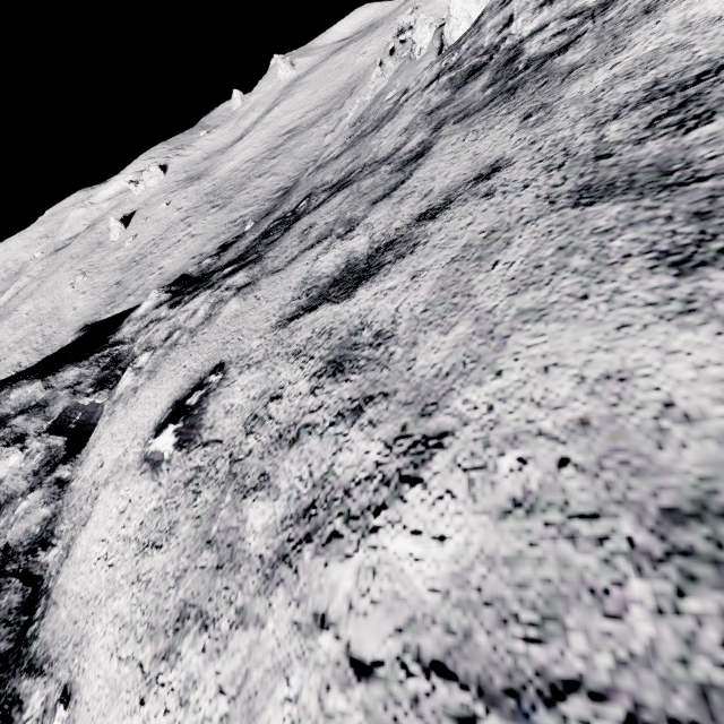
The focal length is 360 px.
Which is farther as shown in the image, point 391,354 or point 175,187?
point 175,187

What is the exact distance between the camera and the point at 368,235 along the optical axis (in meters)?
3.01

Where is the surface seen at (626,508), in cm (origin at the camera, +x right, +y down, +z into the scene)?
(65, 36, 89)

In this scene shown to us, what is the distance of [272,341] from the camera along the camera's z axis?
108 inches

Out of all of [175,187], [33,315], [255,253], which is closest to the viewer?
[255,253]

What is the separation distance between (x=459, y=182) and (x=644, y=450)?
2.23m

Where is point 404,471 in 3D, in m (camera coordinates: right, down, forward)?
(0.16, 0.40, 1.33)

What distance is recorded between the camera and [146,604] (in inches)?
75.0

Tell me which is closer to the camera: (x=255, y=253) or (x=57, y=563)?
(x=57, y=563)

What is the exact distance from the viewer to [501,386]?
4.22 ft

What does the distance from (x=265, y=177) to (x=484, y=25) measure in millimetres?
36894

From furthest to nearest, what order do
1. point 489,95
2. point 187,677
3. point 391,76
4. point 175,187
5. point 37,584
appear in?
point 175,187
point 391,76
point 489,95
point 37,584
point 187,677

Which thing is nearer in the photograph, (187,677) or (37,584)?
(187,677)

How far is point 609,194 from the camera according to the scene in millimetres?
1577

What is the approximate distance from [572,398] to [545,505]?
0.33 meters

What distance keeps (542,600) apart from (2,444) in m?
6.14

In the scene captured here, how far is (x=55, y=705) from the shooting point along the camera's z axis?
2.00 m

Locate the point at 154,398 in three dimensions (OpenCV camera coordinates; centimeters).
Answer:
(-197, 35, 343)

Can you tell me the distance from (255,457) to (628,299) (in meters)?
1.83

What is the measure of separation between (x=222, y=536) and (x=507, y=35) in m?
5.80

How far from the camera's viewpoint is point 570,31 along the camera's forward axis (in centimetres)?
331

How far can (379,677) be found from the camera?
40.5 inches

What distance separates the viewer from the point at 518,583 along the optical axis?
3.08 ft
